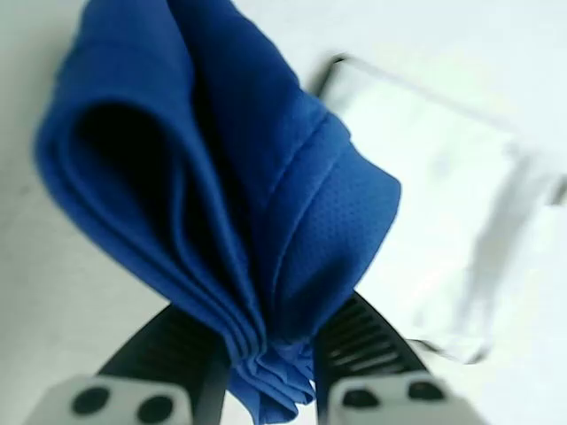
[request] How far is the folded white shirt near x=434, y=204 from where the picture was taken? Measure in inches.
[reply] ~10.1 in.
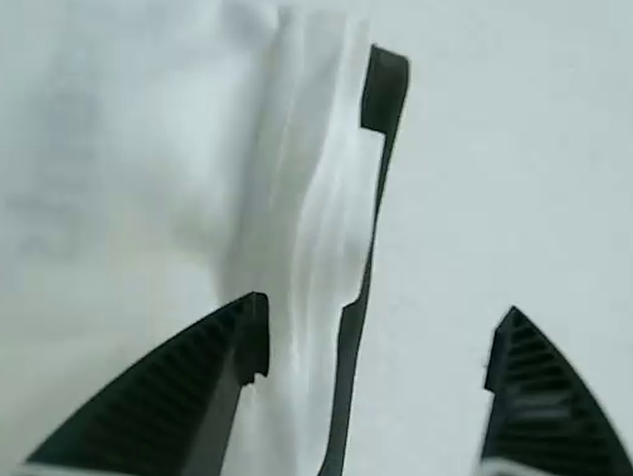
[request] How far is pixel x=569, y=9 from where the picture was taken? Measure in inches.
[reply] ~9.5 in.
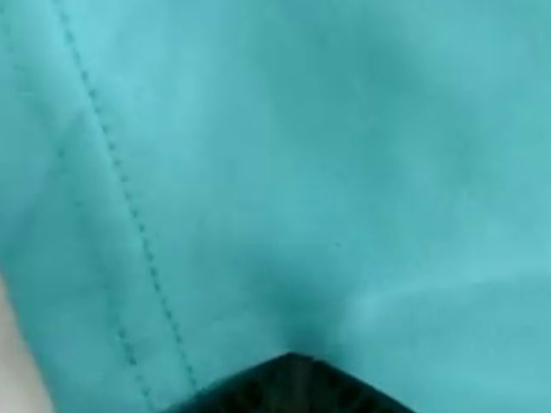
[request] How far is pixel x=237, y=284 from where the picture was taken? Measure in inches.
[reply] ~4.5 in.
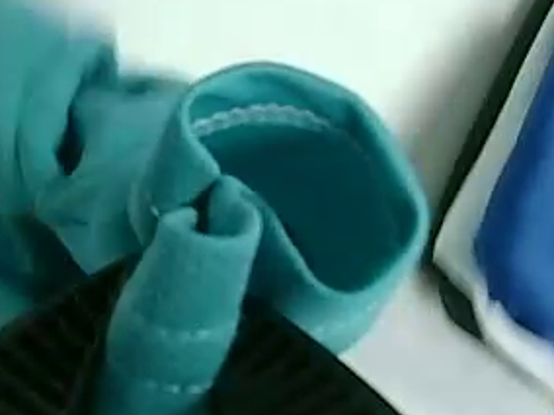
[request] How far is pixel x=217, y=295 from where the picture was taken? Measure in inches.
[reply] ~4.3 in.
